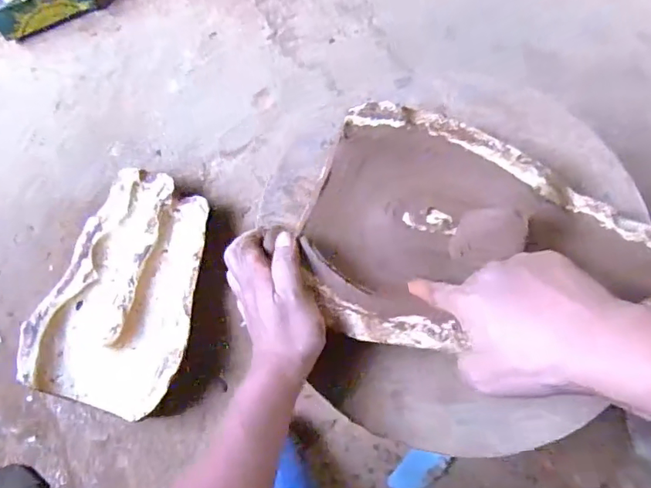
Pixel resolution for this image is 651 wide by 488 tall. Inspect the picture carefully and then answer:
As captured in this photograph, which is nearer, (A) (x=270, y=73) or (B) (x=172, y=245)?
(B) (x=172, y=245)

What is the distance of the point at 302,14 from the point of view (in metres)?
0.919

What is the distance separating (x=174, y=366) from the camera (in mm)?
652

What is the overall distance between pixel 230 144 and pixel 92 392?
0.461 m

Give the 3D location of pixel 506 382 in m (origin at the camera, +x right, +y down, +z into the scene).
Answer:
(0.120, 0.093, 0.344)

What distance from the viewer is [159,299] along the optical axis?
72.8 centimetres

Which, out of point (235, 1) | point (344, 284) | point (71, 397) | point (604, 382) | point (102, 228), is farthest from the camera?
point (235, 1)

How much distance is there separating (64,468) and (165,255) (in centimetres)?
33.9

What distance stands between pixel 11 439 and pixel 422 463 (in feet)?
1.942

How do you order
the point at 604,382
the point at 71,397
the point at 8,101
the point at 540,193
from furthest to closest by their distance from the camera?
the point at 8,101, the point at 71,397, the point at 540,193, the point at 604,382

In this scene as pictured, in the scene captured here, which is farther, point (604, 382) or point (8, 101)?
point (8, 101)

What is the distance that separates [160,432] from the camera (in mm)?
716

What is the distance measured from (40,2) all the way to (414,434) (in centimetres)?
92.7

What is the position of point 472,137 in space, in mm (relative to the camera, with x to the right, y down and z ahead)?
(140, -104, 497)

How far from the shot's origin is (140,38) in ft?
3.003

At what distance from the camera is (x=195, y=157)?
32.78 inches

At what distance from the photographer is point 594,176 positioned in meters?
0.572

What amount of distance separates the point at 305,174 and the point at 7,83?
677 millimetres

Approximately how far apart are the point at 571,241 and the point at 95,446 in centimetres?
66.1

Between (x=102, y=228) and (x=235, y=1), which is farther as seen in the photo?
(x=235, y=1)

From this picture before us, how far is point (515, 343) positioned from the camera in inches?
13.35

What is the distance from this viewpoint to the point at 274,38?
36.14 inches

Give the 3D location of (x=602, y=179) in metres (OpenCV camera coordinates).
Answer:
(0.295, -0.069, 0.565)
